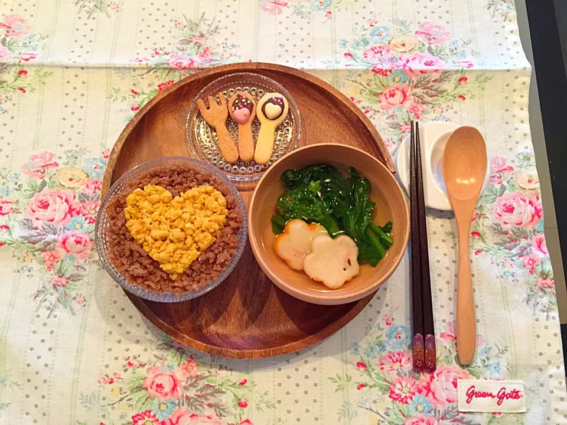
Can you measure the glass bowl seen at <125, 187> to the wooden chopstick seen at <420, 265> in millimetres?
264
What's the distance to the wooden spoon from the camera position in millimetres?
542
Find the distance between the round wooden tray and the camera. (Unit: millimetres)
524
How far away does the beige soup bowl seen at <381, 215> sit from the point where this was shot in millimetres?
517
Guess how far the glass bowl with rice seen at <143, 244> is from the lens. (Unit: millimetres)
497
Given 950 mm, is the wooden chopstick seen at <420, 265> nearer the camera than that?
Yep
